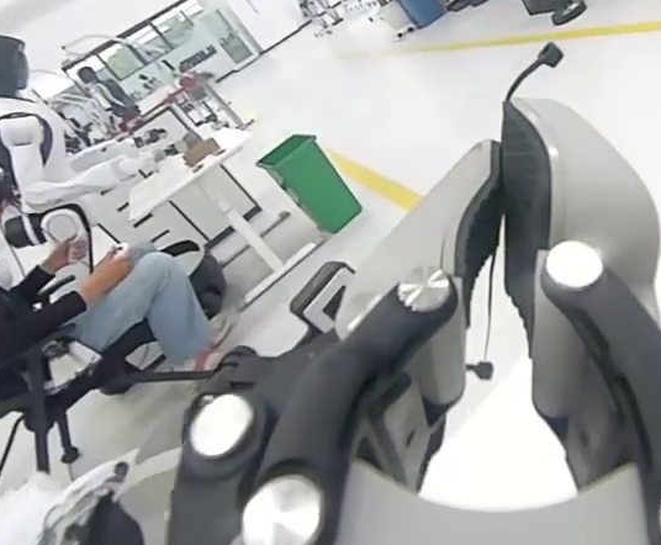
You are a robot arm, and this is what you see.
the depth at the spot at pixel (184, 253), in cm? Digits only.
300.5

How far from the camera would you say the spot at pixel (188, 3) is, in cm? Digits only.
693.5

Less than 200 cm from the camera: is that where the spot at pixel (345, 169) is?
no

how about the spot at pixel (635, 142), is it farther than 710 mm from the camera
yes

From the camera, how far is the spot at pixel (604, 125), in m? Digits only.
1.934

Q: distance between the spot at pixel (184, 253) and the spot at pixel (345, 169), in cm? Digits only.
102.1

